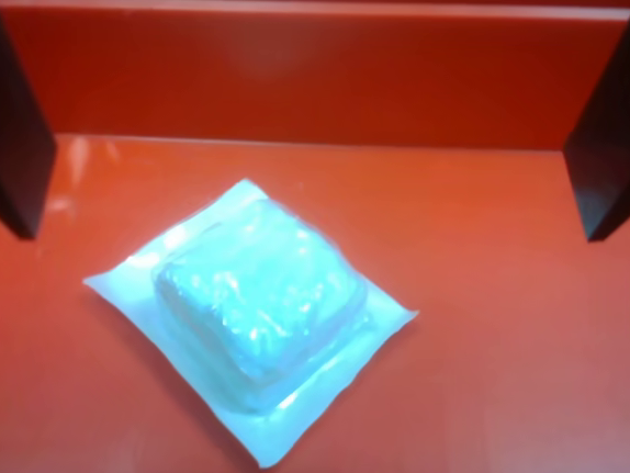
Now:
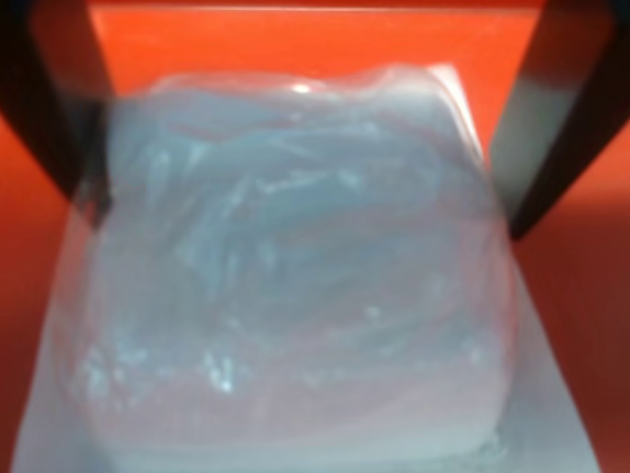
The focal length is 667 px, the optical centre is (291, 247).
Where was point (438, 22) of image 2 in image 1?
[312, 152]
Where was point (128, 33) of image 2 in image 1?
[133, 157]
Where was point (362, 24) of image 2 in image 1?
[270, 153]
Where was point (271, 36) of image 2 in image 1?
[219, 160]
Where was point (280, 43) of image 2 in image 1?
[225, 165]
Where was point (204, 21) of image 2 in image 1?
[178, 149]
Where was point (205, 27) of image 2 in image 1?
[179, 154]
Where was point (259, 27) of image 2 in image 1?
[211, 154]
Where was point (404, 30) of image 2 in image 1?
[293, 157]
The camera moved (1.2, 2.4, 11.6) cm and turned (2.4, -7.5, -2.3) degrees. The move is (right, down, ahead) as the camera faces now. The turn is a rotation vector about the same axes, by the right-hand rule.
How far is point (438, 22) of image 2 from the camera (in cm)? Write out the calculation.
Same point in image 1: (312, 152)
Lens distortion: small
Without the rotation = (312, 152) rotated by (-2.4, 7.5, 2.3) degrees = (403, 182)
Shift in y = 182 - 22 = 160 px
Pixels from centre = 182 - 247 = -65 px
Depth = (focal length * move down - pixels from centre * move ahead) / shift = (667 * 2.4 - (-65) * 11.6) / 160 = (1600.8 - (-754)) / 160 = 2354.8 / 160 = 14.7 cm
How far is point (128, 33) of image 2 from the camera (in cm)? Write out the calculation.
Same point in image 1: (133, 157)
Lens distortion: small
Without the rotation = (133, 157) rotated by (-2.4, 7.5, 2.3) degrees = (227, 183)
Shift in y = 183 - 33 = 150 px
Pixels from centre = 183 - 247 = -64 px
Depth = (focal length * move down - pixels from centre * move ahead) / shift = (667 * 2.4 - (-64) * 11.6) / 150 = (1600.8 - (-742.4)) / 150 = 2343.2 / 150 = 15.6 cm
